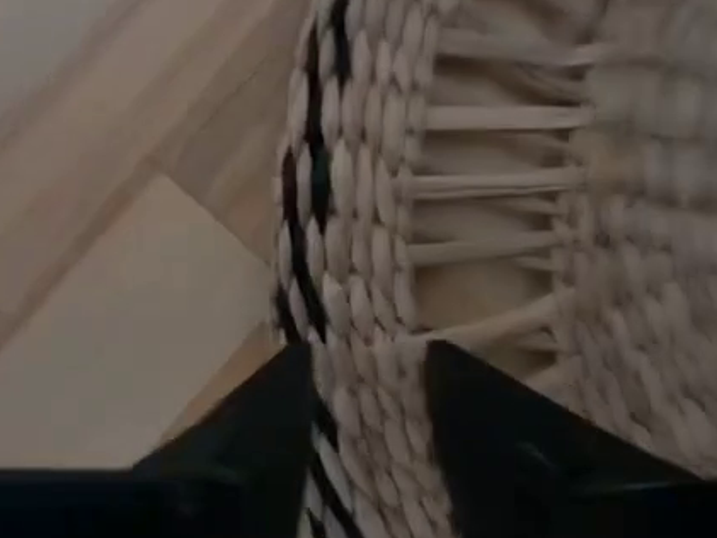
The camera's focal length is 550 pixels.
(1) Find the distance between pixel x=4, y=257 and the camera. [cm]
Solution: 12.1 centimeters
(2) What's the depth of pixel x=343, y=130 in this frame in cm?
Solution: 11.7 centimeters
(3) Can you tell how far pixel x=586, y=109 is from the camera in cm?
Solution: 12.6 centimeters
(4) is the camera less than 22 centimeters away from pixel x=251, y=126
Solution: yes
